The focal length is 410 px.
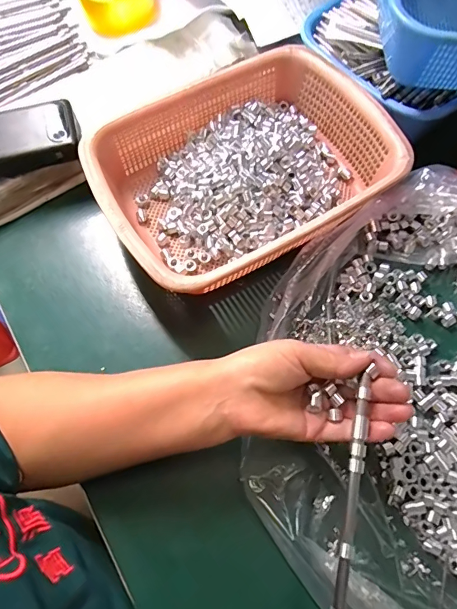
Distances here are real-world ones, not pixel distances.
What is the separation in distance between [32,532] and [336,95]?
483mm

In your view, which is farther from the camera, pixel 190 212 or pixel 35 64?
pixel 35 64

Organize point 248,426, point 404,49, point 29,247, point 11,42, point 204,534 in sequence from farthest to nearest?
point 11,42
point 29,247
point 404,49
point 204,534
point 248,426

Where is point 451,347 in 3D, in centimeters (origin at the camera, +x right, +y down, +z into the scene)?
(21.7, 4.2, 40.3)

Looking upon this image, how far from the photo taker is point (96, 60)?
0.517 meters

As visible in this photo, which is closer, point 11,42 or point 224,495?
point 224,495

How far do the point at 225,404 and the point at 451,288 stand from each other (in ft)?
0.927

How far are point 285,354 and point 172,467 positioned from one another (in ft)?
0.494

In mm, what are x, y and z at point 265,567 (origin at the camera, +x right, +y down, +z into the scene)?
(29, 211, 331)

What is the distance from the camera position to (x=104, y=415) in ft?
1.005

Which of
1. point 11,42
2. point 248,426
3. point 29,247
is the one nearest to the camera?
point 248,426

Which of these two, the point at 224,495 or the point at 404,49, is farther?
the point at 404,49

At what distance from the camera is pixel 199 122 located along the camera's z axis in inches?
18.57

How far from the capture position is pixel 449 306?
16.21 inches

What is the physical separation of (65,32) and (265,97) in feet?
0.872

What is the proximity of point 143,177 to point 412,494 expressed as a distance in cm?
41.5

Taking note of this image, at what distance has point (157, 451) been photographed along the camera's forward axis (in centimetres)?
31.8

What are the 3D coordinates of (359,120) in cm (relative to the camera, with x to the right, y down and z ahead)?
(14.1, -19.9, 44.5)

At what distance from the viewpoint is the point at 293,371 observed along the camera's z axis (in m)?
0.308

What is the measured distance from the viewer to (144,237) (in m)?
0.446

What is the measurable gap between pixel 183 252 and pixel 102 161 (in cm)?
12.5

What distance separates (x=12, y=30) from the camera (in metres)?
0.492

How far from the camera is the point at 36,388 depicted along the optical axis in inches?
13.14
